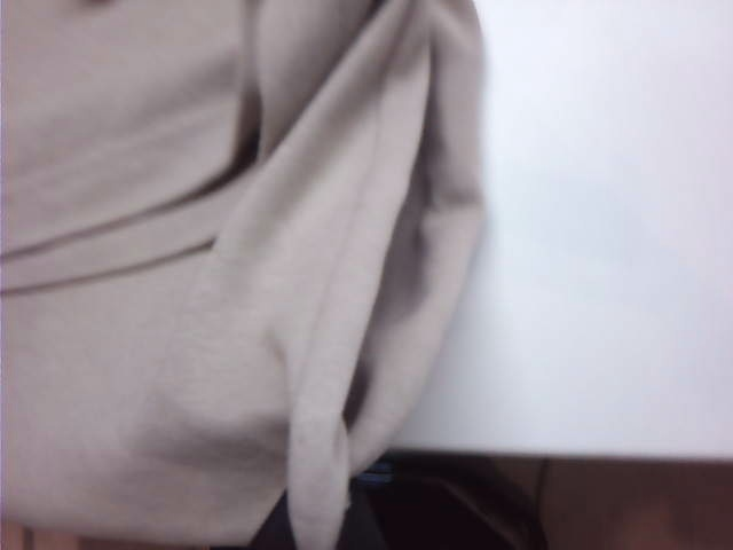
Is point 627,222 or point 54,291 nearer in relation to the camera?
point 627,222

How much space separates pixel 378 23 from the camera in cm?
14.6

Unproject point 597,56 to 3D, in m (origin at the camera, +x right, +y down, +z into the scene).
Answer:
(0.057, -0.055, 0.134)

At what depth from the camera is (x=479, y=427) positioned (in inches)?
5.61

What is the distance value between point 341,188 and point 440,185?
0.093 ft

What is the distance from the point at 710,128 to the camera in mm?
125

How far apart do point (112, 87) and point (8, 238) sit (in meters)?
0.068

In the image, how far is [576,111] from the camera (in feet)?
0.445

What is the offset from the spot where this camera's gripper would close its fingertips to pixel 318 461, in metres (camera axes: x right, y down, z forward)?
(-0.001, -0.003, 0.000)

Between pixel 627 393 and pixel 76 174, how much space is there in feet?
0.620

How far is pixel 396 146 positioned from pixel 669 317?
0.269 feet

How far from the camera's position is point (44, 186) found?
19.0 centimetres

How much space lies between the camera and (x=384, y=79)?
148 mm

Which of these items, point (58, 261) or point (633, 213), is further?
point (58, 261)

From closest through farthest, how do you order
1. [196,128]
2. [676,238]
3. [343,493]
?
[343,493] → [676,238] → [196,128]

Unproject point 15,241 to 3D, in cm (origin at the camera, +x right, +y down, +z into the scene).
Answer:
(-13.0, -1.2, 19.1)

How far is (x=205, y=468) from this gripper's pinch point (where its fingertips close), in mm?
68

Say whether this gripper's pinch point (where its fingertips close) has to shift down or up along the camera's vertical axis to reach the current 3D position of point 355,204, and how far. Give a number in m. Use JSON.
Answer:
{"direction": "up", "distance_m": 0.056}

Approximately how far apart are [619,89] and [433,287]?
68mm

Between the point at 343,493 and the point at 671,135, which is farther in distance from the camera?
the point at 671,135

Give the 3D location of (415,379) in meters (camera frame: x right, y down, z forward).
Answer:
(0.011, 0.027, 0.134)

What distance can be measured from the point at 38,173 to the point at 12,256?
0.032m

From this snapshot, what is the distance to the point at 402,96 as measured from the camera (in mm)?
146

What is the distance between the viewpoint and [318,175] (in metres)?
0.151

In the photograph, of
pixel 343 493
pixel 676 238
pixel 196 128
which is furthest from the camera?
pixel 196 128

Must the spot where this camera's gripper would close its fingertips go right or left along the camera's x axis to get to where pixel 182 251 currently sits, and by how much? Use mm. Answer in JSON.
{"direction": "left", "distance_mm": 53}

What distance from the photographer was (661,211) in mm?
129
